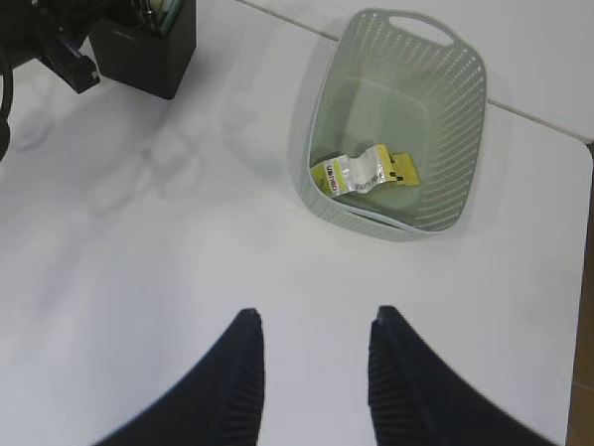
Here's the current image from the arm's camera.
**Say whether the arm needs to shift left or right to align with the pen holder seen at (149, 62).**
My answer: left.

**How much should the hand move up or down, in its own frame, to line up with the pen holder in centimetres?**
Shift 2 cm up to line up.

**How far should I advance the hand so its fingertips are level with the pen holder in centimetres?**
36 cm from the fingertips.

